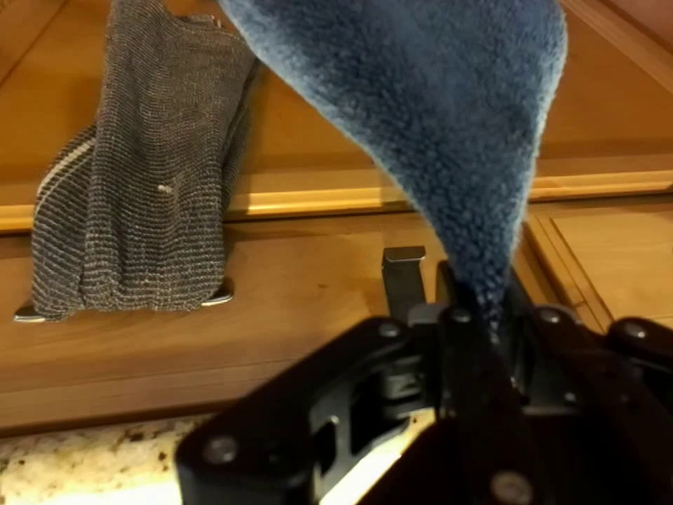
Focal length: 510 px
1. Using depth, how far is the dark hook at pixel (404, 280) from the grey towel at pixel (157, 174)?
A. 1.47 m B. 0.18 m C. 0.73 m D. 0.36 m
B. 0.18 m
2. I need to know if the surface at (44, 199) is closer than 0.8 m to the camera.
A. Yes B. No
A. Yes
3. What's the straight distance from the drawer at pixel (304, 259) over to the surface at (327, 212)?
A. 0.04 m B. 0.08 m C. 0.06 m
C. 0.06 m
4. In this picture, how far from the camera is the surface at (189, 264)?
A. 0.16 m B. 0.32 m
B. 0.32 m
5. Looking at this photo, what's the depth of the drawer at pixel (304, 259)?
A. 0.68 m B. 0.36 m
B. 0.36 m
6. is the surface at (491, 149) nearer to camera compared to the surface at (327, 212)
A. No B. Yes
B. Yes
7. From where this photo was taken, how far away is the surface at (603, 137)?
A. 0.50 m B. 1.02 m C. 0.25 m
A. 0.50 m
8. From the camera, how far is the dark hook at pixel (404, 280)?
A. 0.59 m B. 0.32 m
B. 0.32 m
